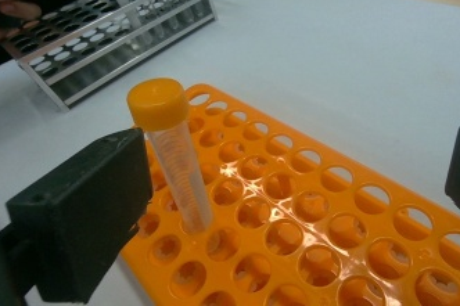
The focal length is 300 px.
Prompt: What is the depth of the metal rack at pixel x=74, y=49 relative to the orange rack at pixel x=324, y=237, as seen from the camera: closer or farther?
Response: Farther

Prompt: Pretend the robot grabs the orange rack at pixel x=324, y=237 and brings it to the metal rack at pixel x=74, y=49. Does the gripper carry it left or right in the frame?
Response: Left

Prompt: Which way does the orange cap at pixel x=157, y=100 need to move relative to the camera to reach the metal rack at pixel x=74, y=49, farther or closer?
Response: Farther

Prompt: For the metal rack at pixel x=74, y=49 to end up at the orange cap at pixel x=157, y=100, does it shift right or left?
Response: Right

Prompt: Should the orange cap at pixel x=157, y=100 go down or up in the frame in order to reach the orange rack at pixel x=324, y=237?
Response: Down

